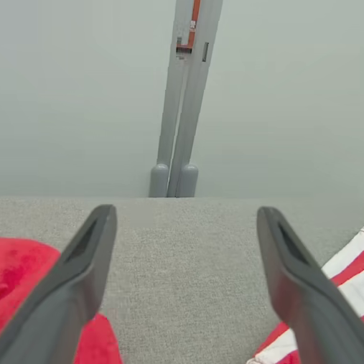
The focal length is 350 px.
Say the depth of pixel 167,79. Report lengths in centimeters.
The camera is 68.2 centimeters from pixel 167,79.
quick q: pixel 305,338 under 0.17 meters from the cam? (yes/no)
yes
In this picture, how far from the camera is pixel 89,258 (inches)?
Roughly 3.3 inches from the viewpoint.
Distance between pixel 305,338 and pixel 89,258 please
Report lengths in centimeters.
I'd say 5.1 centimeters.
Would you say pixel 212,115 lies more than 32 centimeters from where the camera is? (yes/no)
yes
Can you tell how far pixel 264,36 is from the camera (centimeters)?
Depth: 67.4 centimeters.
